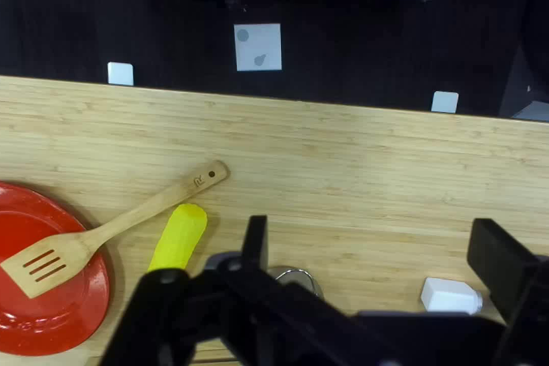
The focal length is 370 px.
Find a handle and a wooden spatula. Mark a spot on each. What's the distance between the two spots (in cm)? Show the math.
Handle: pixel (210, 174), depth ~ 45.1 cm
Wooden spatula: pixel (52, 261), depth ~ 45.6 cm
Gap across the image ~ 22.1 cm
Depth gap = 45.6 - 45.1 = 0.5 cm
Total distance = sqrt(gap across the image**2 + depth gap**2) = sqrt(22.1**2 + 0.5**2) = 22.1 cm
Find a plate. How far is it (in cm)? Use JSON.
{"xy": [27, 327], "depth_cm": 51.8}
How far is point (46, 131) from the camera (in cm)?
44.3
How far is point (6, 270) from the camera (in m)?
0.456
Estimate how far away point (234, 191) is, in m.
0.463
